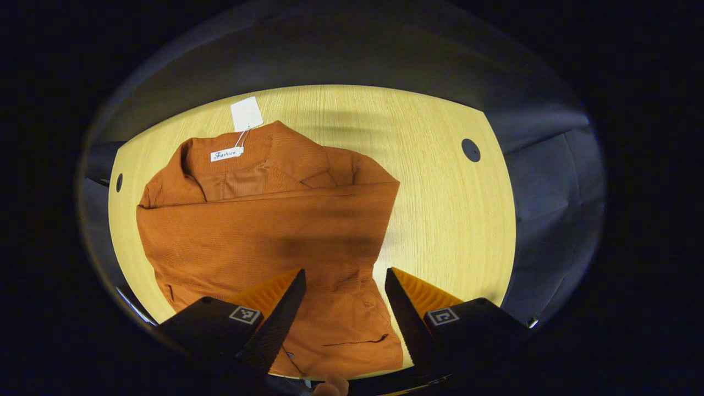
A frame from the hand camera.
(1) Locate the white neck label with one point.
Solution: (x=226, y=154)
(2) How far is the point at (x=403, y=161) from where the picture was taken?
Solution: ~250 mm
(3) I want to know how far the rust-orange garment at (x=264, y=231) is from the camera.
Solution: ~194 mm
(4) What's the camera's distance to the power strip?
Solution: not found
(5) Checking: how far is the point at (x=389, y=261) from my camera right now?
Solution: ~226 mm
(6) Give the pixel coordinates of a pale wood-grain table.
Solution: (x=440, y=209)
